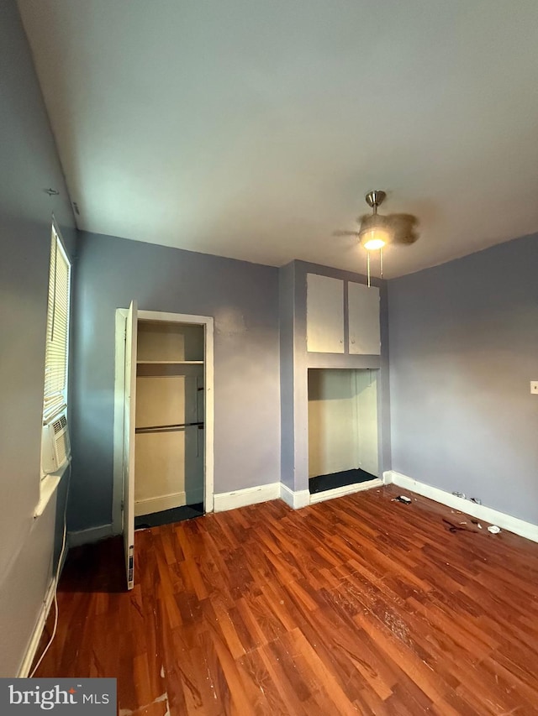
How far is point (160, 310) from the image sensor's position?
8.54 ft

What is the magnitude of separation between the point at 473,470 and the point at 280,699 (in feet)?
8.28

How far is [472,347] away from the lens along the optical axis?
2.77 m

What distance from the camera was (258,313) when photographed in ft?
10.1

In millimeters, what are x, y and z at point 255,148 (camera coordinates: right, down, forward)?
(-74, -1114, 1475)

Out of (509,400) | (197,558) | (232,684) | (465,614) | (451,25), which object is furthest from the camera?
(509,400)

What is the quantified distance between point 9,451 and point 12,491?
0.50 feet

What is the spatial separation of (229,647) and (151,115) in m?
2.62

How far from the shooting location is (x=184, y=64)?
1.07 m

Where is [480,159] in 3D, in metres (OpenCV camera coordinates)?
(1.16, -1.09, 1.53)

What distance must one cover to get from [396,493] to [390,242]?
2714mm

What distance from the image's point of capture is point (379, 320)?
3.54 m

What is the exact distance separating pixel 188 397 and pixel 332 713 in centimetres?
243

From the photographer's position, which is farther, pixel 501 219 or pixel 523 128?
pixel 501 219

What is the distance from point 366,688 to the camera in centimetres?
123

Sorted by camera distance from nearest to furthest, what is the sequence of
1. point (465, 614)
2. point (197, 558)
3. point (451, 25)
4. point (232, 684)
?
point (451, 25), point (232, 684), point (465, 614), point (197, 558)

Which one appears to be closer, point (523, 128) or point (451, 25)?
point (451, 25)

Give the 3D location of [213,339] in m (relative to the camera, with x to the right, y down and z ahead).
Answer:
(-0.57, -0.19, 2.82)

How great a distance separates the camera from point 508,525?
2.46m

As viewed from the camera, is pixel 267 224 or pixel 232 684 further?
pixel 267 224

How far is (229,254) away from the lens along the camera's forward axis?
112 inches

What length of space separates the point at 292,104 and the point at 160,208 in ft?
3.97

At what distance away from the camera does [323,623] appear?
5.08 ft
